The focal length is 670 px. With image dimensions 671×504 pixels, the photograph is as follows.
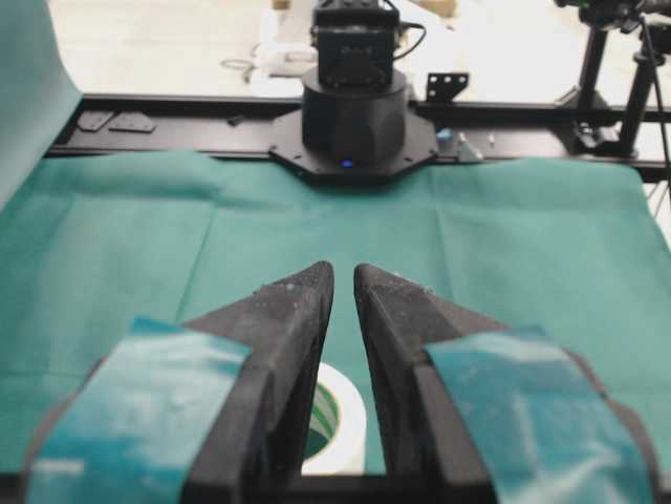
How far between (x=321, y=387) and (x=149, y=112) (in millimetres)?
618

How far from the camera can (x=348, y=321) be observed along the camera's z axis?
1.952 ft

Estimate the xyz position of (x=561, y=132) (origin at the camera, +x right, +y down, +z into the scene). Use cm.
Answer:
(32.3, -15.6, 90.5)

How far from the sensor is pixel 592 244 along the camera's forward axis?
697 millimetres

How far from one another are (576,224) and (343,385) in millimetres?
388

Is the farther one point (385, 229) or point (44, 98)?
point (44, 98)

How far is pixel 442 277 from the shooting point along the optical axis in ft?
2.132

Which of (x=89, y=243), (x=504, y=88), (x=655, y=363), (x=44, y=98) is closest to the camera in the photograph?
(x=655, y=363)

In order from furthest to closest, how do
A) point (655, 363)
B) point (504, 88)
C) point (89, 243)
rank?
point (504, 88), point (89, 243), point (655, 363)

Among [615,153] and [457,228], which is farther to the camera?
[615,153]

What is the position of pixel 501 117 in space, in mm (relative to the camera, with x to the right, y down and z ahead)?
(250, -183, 935)

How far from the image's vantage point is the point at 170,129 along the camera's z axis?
35.73 inches

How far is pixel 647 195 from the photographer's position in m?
0.779

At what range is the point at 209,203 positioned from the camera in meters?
0.748

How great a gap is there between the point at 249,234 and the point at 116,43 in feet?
7.904

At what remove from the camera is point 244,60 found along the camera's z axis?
2675 mm

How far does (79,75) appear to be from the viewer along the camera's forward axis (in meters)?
2.520

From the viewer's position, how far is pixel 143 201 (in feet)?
2.469

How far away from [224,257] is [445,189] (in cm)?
27.0

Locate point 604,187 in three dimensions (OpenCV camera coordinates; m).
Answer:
(0.323, -0.069, 0.766)

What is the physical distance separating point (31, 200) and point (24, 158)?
56mm

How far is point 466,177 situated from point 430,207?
0.235 ft

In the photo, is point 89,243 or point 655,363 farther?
point 89,243
